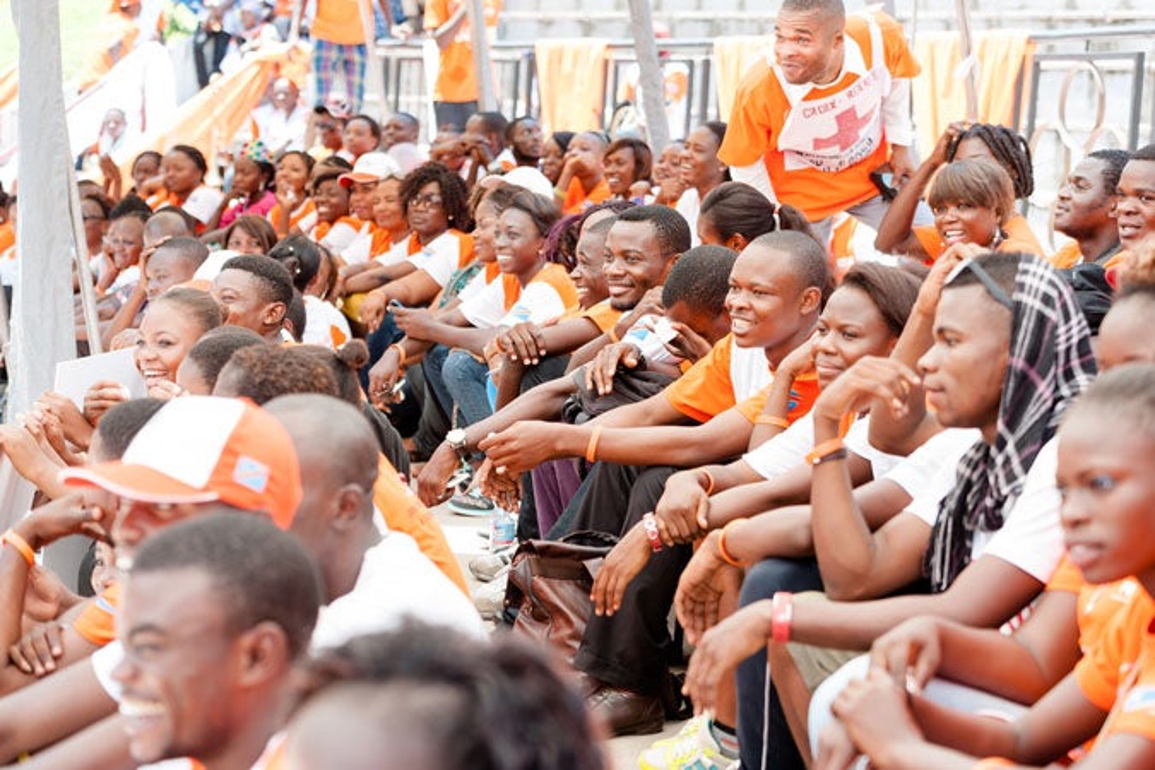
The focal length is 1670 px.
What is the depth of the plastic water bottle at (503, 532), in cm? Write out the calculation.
Opposite edges: (498, 507), (495, 552)
Physical span: about 16.4 cm
Apparent span = sqrt((498 - 495)^2 + (552 - 507)^2) = 45 px
Depth = focal length * physical span / apparent span = 1670 * 16.4 / 45 = 608.6 cm
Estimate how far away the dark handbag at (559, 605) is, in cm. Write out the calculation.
Opposite edges: (610, 534), (567, 662)
Physical span: about 35.7 cm
Apparent span = sqrt((610 - 567)^2 + (662 - 534)^2) = 135 px
Depth = focal length * physical span / apparent span = 1670 * 35.7 / 135 = 441.6 cm
